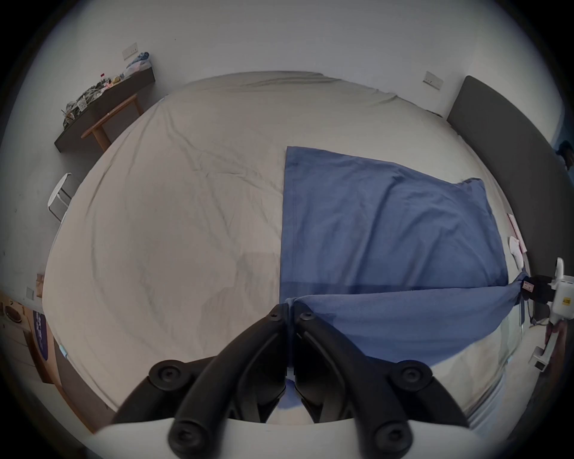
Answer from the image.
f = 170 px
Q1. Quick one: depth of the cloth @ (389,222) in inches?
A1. 9.8

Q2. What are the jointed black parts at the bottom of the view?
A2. A robot gripper's fingers

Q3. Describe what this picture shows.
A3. Black gripper fingers and another robot gripper at the right hold up an edge of a blue cloth lying on a large beige-covered surface in a white-walled room.

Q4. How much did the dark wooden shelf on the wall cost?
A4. The photo doesn't show what it cost.

